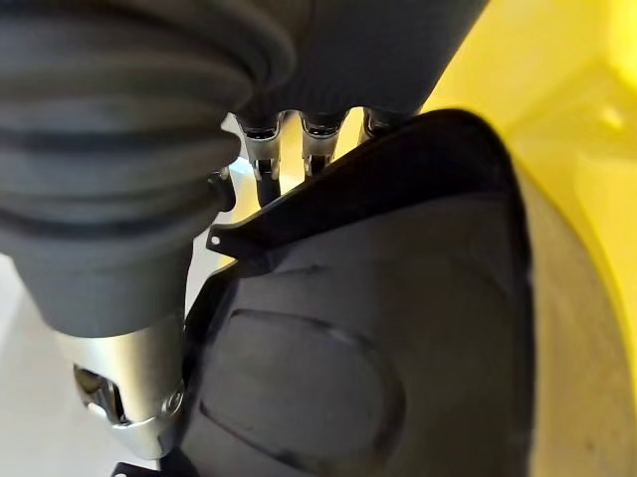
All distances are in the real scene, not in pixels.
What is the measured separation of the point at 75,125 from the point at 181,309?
2.11 inches

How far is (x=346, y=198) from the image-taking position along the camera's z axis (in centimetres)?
13.2

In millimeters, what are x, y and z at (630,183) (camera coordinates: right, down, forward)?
(156, -34, 148)

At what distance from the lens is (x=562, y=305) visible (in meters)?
0.068

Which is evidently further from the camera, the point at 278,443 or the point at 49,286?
the point at 278,443

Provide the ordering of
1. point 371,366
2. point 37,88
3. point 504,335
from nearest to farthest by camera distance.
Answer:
point 37,88 → point 504,335 → point 371,366

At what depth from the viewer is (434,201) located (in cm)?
12.3

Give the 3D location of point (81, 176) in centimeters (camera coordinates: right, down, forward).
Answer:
(-3.5, -1.2, 4.9)

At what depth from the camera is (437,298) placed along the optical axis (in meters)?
0.120

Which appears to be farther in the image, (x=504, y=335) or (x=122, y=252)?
(x=504, y=335)

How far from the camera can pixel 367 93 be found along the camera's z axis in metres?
0.079

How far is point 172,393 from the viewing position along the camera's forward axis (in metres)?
0.103

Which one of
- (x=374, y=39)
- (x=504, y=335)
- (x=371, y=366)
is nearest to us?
(x=374, y=39)

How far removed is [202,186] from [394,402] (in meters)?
0.107

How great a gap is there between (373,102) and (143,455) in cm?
13.8

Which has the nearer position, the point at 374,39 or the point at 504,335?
the point at 374,39

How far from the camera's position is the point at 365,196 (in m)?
0.130

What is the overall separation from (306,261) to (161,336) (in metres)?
0.091

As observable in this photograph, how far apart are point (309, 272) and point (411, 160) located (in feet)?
0.250

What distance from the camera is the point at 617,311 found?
0.129 m

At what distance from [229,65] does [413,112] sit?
61mm

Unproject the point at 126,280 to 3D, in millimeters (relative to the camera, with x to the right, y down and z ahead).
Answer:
(-38, 6, 67)

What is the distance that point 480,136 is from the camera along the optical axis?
96 mm
